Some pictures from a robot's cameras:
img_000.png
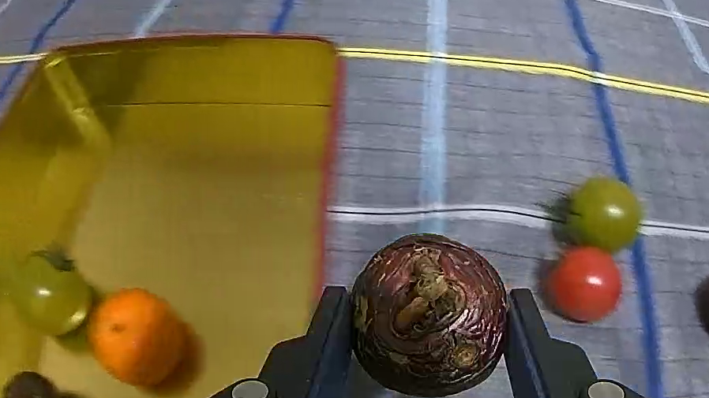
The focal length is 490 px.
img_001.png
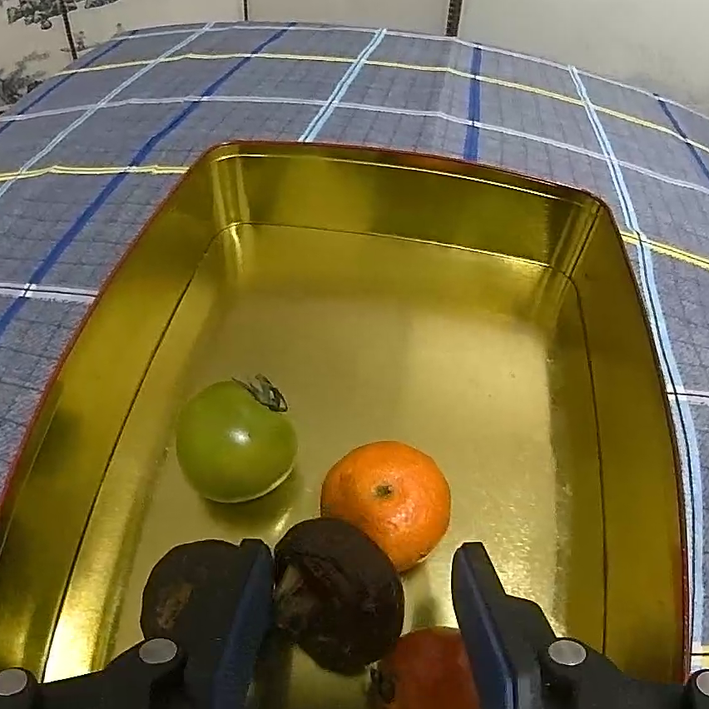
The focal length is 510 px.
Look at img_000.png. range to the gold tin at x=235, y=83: 0.238 m
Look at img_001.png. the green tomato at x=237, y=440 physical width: 0.036 m
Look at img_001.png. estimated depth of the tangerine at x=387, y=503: 0.135 m
